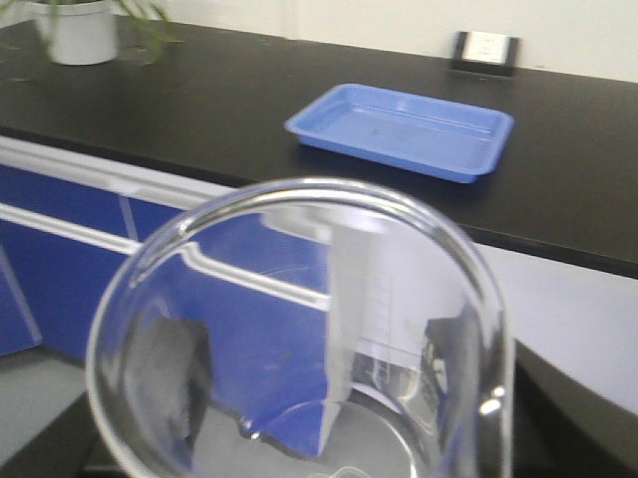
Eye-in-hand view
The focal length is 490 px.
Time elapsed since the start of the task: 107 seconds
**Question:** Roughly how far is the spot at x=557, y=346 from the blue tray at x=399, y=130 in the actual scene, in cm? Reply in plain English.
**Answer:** Straight-line distance, the spot at x=557, y=346 to the blue tray at x=399, y=130: 43.6 centimetres.

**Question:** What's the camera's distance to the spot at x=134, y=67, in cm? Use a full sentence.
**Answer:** The distance between the camera and the spot at x=134, y=67 comes out to 111.6 centimetres.

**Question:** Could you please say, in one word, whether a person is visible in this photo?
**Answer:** No

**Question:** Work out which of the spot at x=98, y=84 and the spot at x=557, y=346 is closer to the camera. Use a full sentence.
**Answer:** Comparing how far the spot at x=98, y=84 and the spot at x=557, y=346 are from the camera, the nearer is the spot at x=557, y=346.

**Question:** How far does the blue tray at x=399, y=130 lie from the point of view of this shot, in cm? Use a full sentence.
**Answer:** The z-distance from the camera to the blue tray at x=399, y=130 is 89.2 centimetres.

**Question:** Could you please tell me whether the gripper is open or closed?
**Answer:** Open, around a clear object

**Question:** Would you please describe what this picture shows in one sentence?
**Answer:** A clear, rounded glass-like object sits between dark gripper fingers in the foreground, with a dark countertop holding a blue tray and a potted plant above blue and white cabinet fronts behind it.

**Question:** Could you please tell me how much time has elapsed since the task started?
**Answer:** 107 seconds

